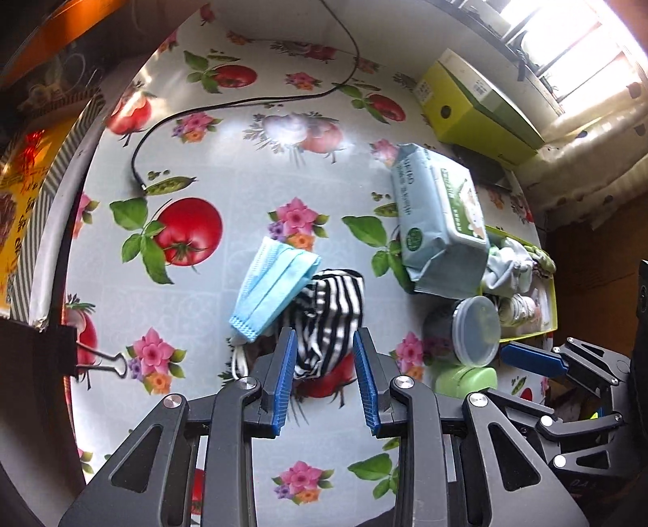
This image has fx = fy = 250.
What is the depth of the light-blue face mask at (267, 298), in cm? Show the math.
True size ≈ 8.1 cm
Edges: (247, 340), (293, 247)
Size in pixels = √((293 - 247)² + (340 - 247)²) = 104 px
Depth = focal length × true size / size in pixels = 250 × 8.1 / 104 = 19.5 cm
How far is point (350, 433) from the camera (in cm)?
20.2
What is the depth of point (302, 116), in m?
0.28
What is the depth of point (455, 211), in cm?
21.8
